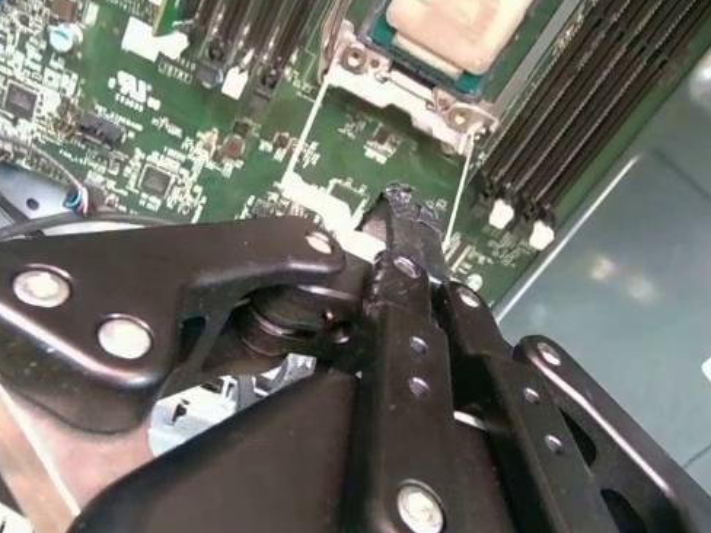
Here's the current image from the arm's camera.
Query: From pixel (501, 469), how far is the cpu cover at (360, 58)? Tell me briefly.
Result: Straight line: 164 mm.
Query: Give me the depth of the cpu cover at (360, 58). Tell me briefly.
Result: The cpu cover at (360, 58) sits about 208 mm away.
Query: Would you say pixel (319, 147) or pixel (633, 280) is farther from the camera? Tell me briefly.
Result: Pixel (319, 147) is more distant.
